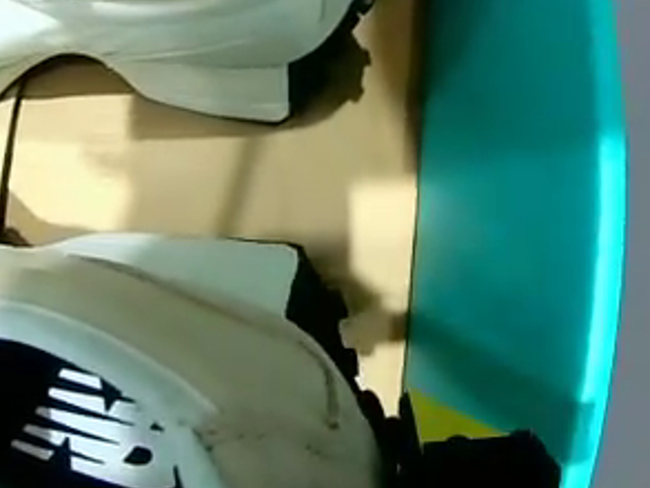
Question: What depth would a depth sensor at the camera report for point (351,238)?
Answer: 0.220 meters

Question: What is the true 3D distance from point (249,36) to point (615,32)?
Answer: 0.114 meters

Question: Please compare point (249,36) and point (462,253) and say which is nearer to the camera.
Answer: Point (249,36)

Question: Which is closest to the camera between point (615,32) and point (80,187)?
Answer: Point (615,32)

